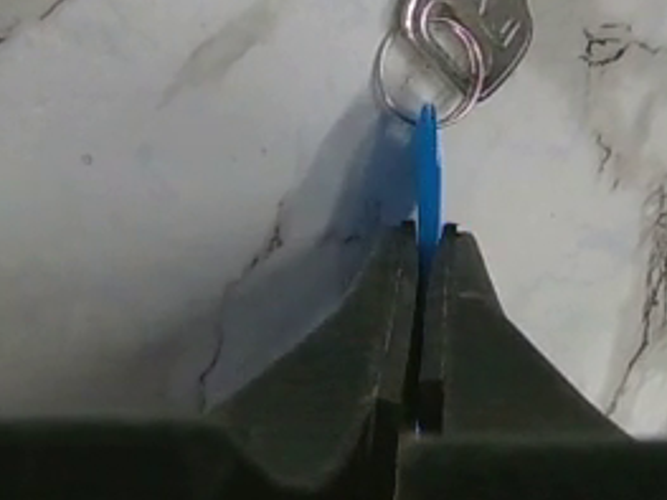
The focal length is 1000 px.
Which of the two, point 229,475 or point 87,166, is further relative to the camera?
point 87,166

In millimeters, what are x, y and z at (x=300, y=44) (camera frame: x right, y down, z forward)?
(-5, -30, 143)

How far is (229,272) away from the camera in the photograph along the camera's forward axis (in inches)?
5.83

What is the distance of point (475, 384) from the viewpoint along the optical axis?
3.50 inches

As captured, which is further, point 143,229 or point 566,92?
point 566,92

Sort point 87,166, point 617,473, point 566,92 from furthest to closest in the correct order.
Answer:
1. point 566,92
2. point 87,166
3. point 617,473

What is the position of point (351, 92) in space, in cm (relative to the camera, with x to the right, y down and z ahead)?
(0.3, -2.4, 15.0)

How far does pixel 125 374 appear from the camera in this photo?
14.4 centimetres

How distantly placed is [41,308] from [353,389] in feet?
0.196

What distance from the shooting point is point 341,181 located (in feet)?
0.506

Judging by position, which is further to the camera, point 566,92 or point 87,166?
point 566,92

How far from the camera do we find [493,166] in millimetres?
171

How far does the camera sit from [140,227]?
0.138 metres

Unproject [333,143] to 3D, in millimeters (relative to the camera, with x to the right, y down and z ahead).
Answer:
(0, -16, 151)

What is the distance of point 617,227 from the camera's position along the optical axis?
19.6 centimetres

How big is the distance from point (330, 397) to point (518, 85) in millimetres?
97

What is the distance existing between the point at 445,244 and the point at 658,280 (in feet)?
0.297

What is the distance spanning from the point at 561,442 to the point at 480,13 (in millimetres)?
135

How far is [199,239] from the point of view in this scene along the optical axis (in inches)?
5.66

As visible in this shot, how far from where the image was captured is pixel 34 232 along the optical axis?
0.428 ft

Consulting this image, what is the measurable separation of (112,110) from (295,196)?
0.103ft

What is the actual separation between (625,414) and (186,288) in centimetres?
11.4

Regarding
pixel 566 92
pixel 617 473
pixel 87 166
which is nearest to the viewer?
pixel 617 473
